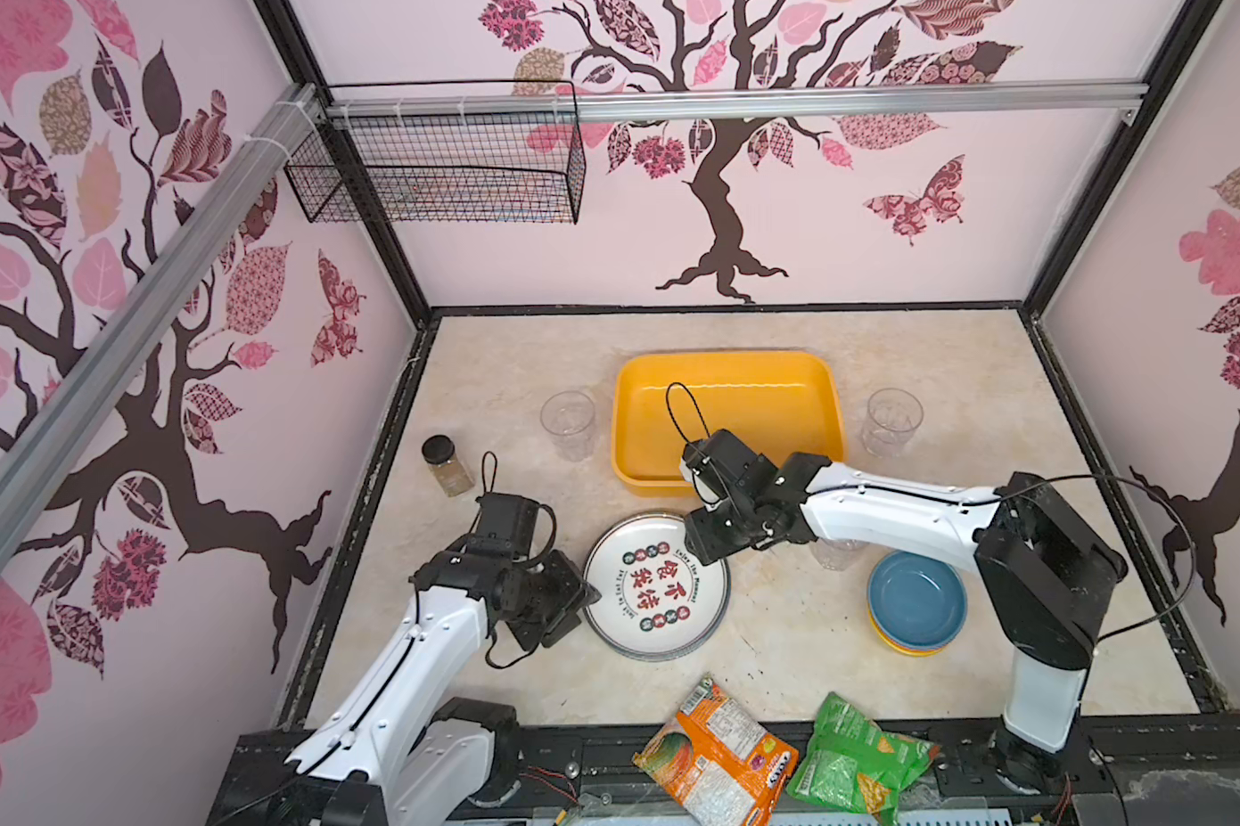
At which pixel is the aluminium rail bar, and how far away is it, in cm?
(285, 128), 82.5 cm
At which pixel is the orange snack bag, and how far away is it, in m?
(722, 765), 0.734 m
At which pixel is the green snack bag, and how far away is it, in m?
(851, 763), 0.710 m
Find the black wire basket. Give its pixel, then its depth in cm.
(528, 169), 81.7 cm
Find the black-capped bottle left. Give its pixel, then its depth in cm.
(451, 476), 94.0 cm
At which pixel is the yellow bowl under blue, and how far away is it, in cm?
(907, 651), 79.1 cm
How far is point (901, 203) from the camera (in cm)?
113.3
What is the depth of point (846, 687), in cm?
82.2
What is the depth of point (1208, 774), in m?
0.748
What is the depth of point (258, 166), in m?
0.778
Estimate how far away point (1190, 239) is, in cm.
88.9
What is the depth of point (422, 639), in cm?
52.7
